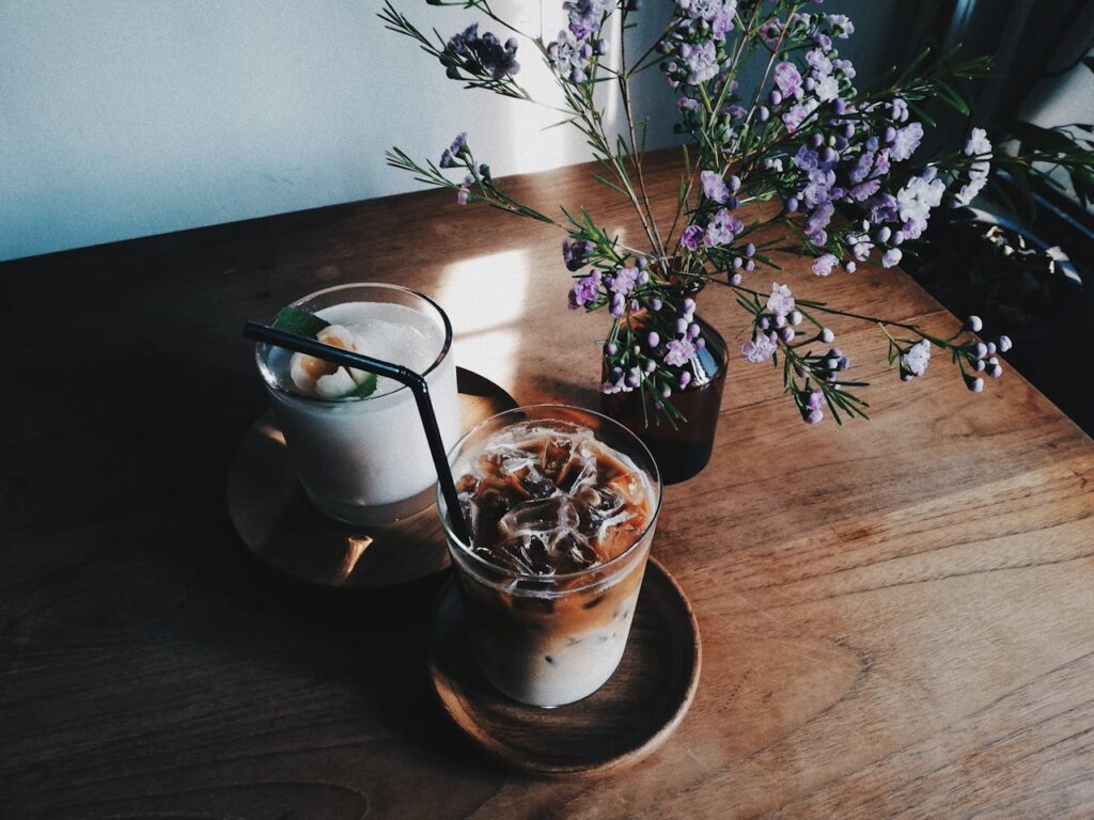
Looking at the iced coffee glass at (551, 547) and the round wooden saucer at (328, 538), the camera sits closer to the iced coffee glass.
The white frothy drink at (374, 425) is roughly 8.4 centimeters across.
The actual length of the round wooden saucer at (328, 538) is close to 13.7 centimeters.
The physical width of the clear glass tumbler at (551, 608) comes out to 6.9 centimeters.
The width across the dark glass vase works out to 6.3 centimeters.
